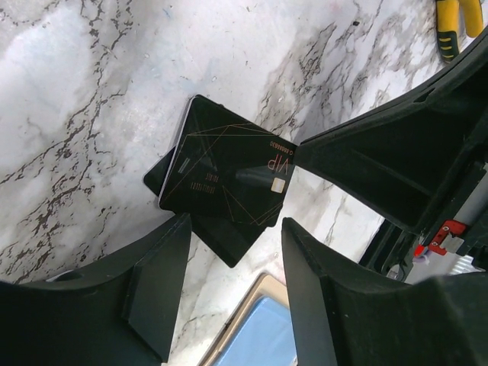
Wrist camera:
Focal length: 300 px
viewer distance to the black card at pixel (231, 169) - 16.0 centimeters
the black card at pixel (231, 169) breadth - 5.4 centimeters
